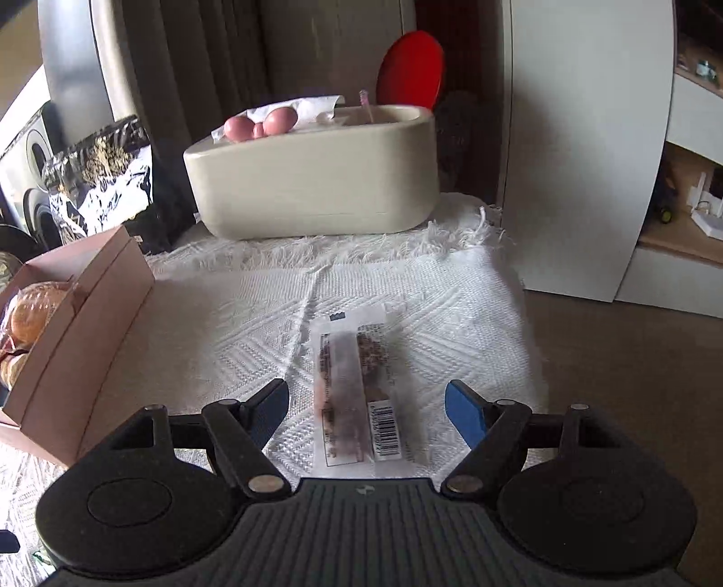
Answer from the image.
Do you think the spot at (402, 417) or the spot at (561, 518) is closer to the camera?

the spot at (561, 518)

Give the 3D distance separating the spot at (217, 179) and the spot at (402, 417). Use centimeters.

25.0 centimeters

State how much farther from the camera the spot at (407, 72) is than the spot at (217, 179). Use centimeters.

19.7 centimeters

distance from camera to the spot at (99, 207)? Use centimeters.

30.4 centimeters

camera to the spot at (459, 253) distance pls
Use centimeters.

25.7 centimeters

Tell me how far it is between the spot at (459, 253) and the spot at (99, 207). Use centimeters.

41.1 centimeters

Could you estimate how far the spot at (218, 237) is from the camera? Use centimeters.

32.2 centimeters

